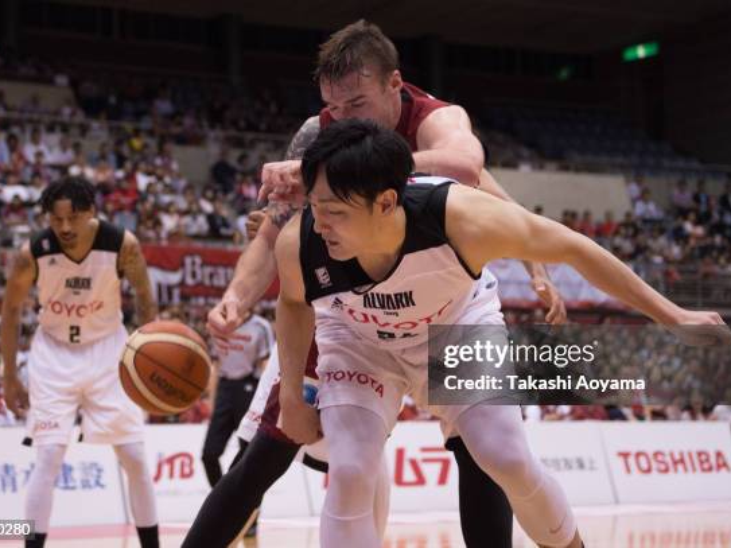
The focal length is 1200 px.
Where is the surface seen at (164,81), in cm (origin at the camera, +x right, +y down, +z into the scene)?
(-448, -430, 2686)

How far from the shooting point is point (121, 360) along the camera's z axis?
5.43 m

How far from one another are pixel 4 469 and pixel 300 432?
627 cm

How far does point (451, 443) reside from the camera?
4.40 metres

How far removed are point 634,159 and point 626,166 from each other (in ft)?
6.36

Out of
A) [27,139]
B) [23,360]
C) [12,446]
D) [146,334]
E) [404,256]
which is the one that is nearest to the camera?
[404,256]

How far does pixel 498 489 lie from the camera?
433 centimetres

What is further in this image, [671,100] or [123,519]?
[671,100]

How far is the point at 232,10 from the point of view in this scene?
28.4 metres

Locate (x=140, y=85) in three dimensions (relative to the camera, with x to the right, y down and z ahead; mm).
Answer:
(-4921, -4126, 26298)

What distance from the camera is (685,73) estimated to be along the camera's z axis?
31.9 meters

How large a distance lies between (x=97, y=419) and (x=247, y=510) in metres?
2.37

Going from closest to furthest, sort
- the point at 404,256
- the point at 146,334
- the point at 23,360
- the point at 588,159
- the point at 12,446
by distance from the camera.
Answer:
the point at 404,256 < the point at 146,334 < the point at 12,446 < the point at 23,360 < the point at 588,159

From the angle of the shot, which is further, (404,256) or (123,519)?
(123,519)

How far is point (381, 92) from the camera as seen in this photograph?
14.2ft

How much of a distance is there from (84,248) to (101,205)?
11.9 m

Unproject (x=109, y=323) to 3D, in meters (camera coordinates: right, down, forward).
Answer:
(-1.44, 0.28, 6.74)

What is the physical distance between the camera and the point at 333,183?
3513 mm

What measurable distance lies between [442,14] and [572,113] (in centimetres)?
538

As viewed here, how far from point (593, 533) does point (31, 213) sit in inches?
417

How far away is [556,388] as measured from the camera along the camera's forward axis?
4714 mm

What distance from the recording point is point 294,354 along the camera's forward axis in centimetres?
402
